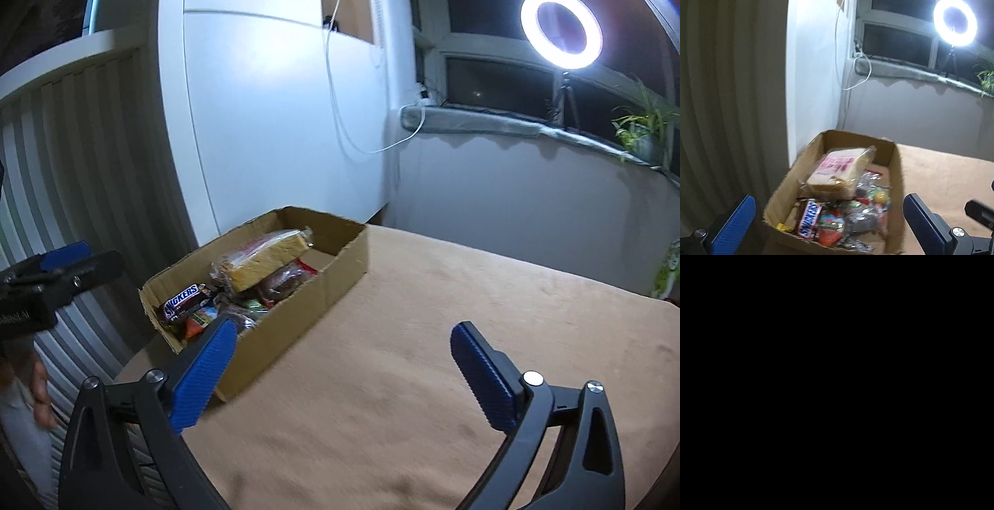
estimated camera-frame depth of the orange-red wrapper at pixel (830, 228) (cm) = 19
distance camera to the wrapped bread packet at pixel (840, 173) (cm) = 25
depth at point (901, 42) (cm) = 138
